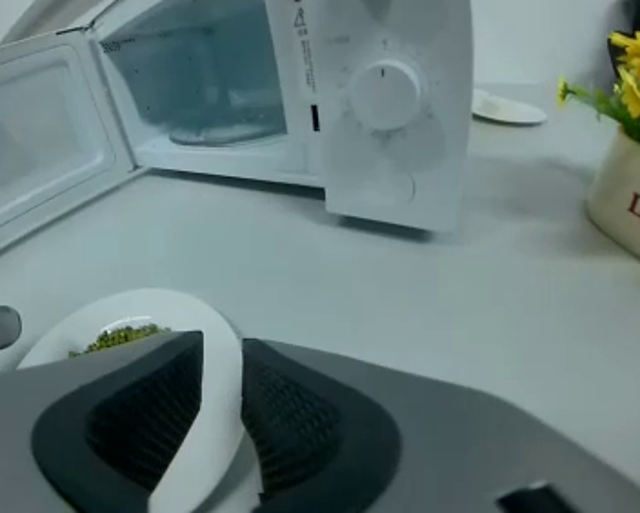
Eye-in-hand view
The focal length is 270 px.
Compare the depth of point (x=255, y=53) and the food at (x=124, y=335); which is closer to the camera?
The food at (x=124, y=335).
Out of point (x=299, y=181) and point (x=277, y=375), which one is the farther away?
Point (x=299, y=181).
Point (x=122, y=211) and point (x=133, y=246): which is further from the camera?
point (x=122, y=211)
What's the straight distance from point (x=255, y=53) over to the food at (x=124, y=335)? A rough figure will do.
My estimate is 513 mm.
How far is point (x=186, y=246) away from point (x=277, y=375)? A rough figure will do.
Just about 190 mm.
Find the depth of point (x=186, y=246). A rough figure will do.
Somewhere near 236 mm.
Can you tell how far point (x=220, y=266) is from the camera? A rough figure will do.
The depth is 216 mm.
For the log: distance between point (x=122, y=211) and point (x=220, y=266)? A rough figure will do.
That's roughly 195 mm.
